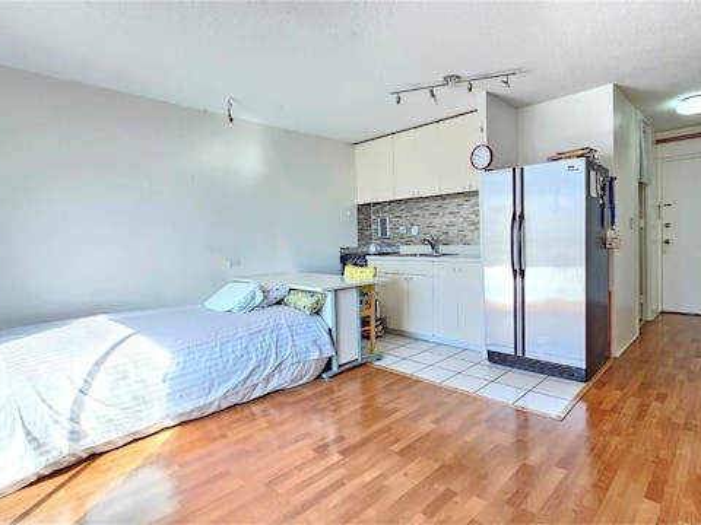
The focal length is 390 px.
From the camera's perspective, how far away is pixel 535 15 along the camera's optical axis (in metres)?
2.10

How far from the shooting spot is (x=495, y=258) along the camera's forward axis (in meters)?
3.22

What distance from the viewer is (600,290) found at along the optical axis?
298 cm

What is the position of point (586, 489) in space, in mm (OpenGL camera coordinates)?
(1031, -992, -1609)

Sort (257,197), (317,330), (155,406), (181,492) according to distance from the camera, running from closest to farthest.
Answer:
1. (181,492)
2. (155,406)
3. (317,330)
4. (257,197)

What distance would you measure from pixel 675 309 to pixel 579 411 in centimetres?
375

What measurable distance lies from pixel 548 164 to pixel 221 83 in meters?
2.60

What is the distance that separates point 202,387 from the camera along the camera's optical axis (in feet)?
8.60

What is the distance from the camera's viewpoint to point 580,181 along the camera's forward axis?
8.77ft

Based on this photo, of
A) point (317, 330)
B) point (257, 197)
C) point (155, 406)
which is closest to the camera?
point (155, 406)

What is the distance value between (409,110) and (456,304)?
1944 millimetres

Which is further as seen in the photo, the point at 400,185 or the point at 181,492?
the point at 400,185

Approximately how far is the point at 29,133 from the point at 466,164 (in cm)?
352

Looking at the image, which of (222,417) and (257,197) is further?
(257,197)

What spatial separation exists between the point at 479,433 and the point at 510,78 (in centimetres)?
263

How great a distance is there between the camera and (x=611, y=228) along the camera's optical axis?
10.3 feet

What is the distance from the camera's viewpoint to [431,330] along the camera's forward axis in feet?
13.2

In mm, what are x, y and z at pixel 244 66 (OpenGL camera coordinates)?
(-724, 1380, -2882)

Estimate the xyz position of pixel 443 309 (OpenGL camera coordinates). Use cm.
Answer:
(95, -48, -389)

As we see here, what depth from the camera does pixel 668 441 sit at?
1893 mm

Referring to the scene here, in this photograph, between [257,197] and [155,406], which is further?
[257,197]

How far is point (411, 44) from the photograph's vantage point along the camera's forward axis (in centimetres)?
247

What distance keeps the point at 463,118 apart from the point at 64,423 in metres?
3.82
